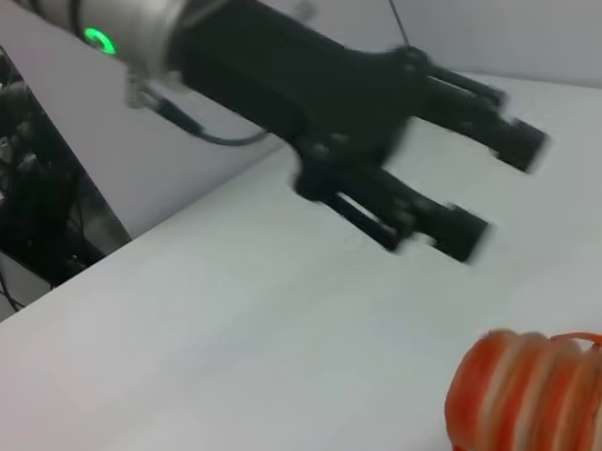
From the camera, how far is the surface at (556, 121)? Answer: about 663 millimeters
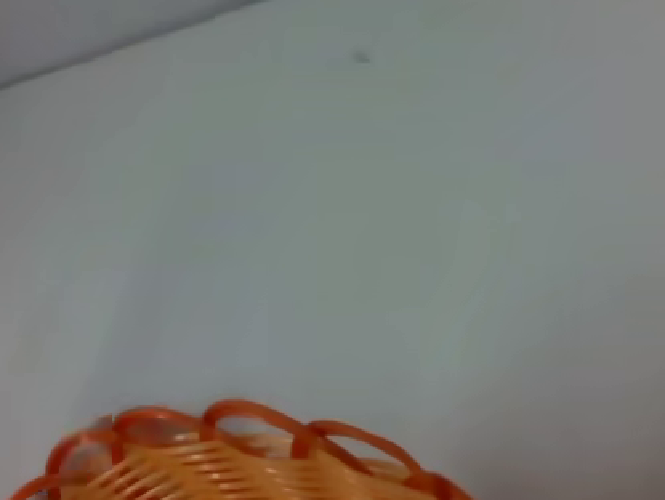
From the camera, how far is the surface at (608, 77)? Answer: about 336 millimeters
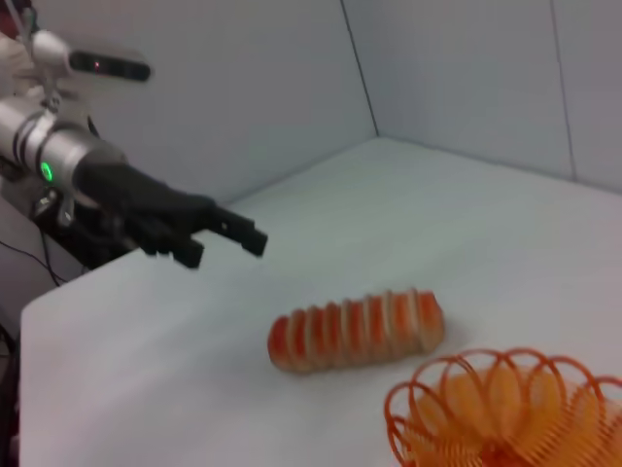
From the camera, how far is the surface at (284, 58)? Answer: about 900 millimeters
